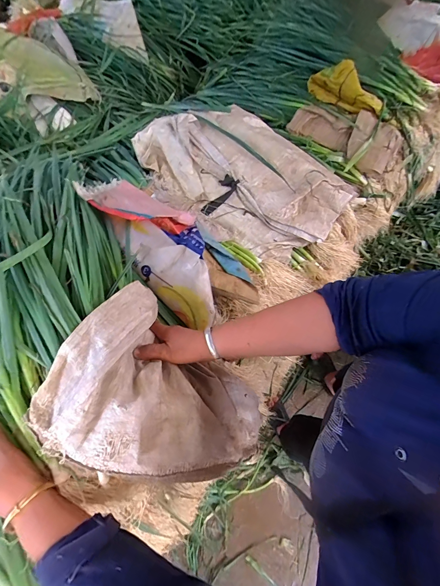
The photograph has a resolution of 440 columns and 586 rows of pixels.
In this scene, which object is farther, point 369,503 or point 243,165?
point 243,165

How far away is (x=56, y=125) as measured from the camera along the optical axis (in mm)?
922

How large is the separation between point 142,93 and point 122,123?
0.368 m

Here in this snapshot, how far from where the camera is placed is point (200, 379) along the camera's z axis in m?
0.468

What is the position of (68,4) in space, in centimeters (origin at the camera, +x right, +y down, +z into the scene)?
(-70.9, -135.2, 131.4)

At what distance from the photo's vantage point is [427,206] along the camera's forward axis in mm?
1719

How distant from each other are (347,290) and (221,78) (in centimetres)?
108.8

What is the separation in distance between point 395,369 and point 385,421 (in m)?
0.049

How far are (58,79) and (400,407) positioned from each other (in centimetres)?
130.5

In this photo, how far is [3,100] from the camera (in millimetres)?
865

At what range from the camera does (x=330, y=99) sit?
853 mm

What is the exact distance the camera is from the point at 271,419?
1228 mm

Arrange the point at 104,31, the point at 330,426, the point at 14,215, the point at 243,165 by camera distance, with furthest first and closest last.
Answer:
the point at 104,31 > the point at 243,165 > the point at 14,215 > the point at 330,426

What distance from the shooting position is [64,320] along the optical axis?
380mm

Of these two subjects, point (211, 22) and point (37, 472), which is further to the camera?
point (211, 22)

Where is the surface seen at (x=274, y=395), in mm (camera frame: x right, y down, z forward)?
(256, 485, 1329)

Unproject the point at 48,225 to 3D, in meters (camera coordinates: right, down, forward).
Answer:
(-0.289, -0.114, 0.473)

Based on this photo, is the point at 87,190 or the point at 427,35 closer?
the point at 87,190

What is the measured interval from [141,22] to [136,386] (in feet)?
5.890

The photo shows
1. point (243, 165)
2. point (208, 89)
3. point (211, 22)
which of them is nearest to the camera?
point (243, 165)

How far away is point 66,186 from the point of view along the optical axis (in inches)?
19.98

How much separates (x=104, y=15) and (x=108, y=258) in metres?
1.494

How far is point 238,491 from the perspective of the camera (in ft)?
3.935
